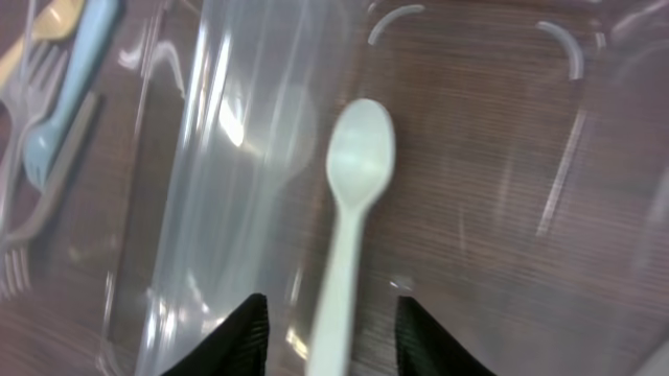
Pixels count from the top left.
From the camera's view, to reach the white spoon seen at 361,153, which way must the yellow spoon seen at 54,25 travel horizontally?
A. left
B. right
B. right
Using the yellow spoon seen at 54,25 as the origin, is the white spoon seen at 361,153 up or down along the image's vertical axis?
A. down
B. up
A. down
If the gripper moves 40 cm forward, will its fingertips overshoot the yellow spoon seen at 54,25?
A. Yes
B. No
A. Yes
